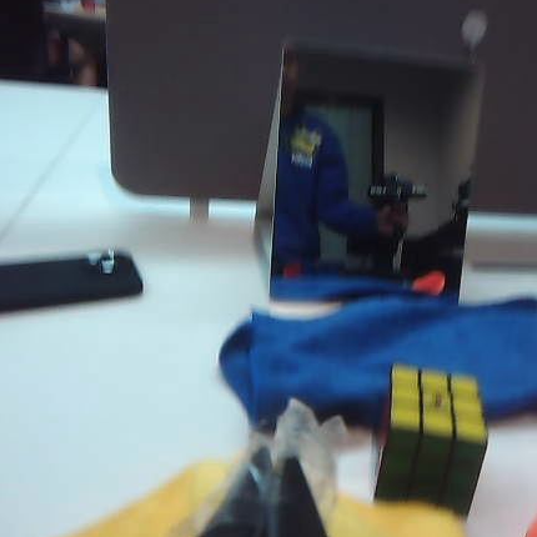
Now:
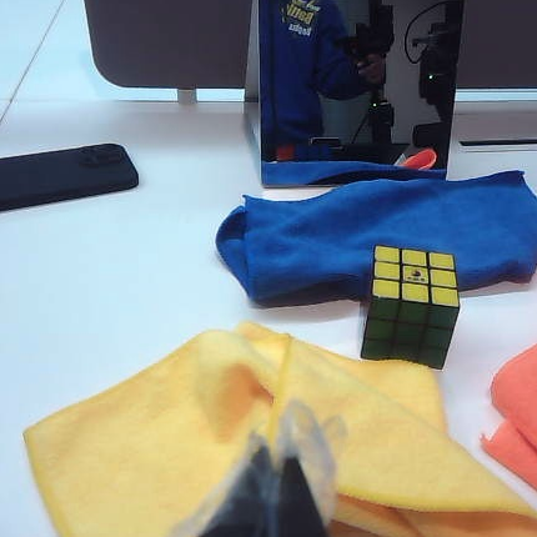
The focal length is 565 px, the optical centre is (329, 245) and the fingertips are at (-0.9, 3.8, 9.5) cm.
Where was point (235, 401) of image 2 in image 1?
out of view
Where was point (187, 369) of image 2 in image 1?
[178, 507]
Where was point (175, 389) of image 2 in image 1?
[163, 531]
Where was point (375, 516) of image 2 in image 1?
out of view
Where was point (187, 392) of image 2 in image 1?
[177, 535]
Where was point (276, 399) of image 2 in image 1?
out of view
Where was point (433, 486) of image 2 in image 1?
out of view
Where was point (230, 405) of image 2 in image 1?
out of view
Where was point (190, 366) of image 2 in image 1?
[181, 504]
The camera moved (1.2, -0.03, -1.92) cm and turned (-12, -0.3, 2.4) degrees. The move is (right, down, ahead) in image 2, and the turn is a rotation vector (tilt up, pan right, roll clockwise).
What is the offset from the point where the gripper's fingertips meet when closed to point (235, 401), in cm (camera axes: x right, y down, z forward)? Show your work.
Same point in image 1: out of view, so can't triangulate
Estimated depth ≈ 32.0 cm
Right of the camera = (x − centre x) × depth ÷ focal length = (235 − 329) × 32.0 ÷ 565 = -5.3 cm
Down from the camera = (y − centre y) × depth ÷ focal length = (401 − 245) × 32.0 ÷ 565 = 8.8 cm
Offset = (right, down, depth) − fingertips = (-5.3, 8.8, 32.0) − (-0.9, 3.8, 9.5) = (-4.4, 5.0, 22.5) cm
Between the fingers? no
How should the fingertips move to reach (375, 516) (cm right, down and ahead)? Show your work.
Same point in image 1: out of view, so can't triangulate
Estimated depth ≈ 26.7 cm
Right of the camera = (x − centre x) × depth ÷ focal length = (375 − 329) × 26.7 ÷ 565 = 2.2 cm
Down from the camera = (y − centre y) × depth ÷ focal length = (516 − 245) × 26.7 ÷ 565 = 12.8 cm
Offset = (right, down, depth) − fingertips = (2.2, 12.8, 26.7) − (-0.9, 3.8, 9.5) = (3.1, 9.0, 17.2) cm
Between the fingers? no
